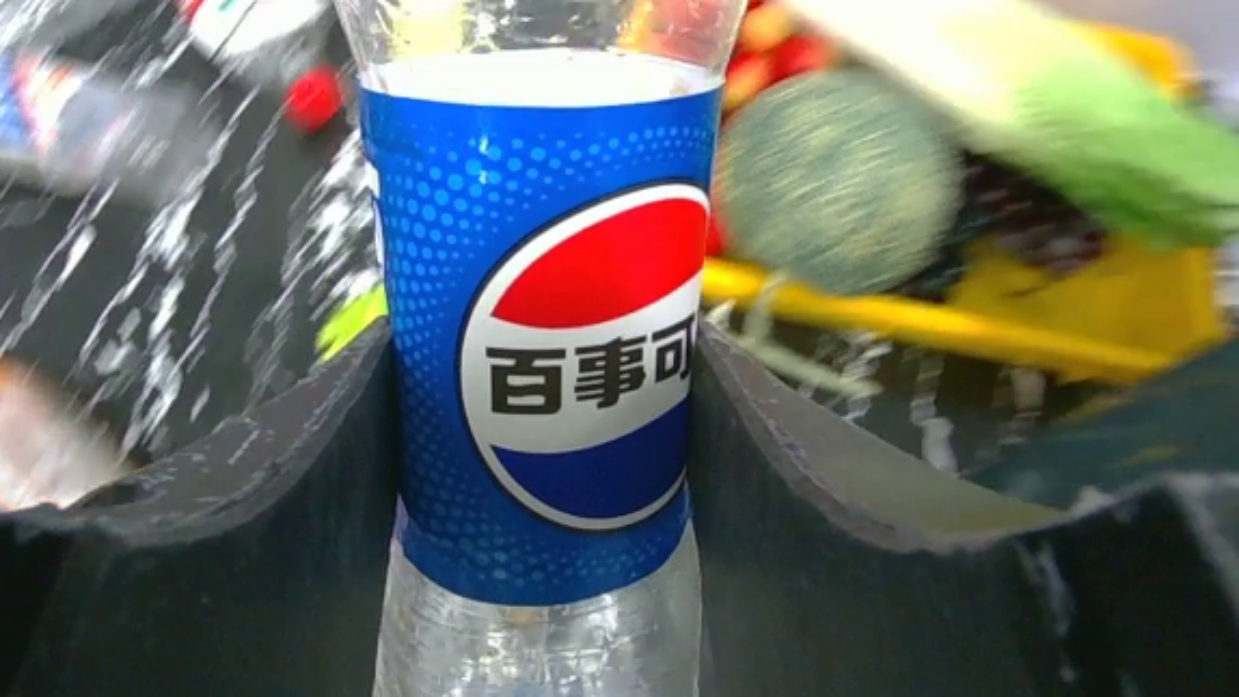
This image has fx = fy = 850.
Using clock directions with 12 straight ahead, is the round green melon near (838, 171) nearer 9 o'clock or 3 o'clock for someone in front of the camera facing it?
9 o'clock
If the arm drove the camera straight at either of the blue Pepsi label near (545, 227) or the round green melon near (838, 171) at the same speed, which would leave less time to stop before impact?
the blue Pepsi label
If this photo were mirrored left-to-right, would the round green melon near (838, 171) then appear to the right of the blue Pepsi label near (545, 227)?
no
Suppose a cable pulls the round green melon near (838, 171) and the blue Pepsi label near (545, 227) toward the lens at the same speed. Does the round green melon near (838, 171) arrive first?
no
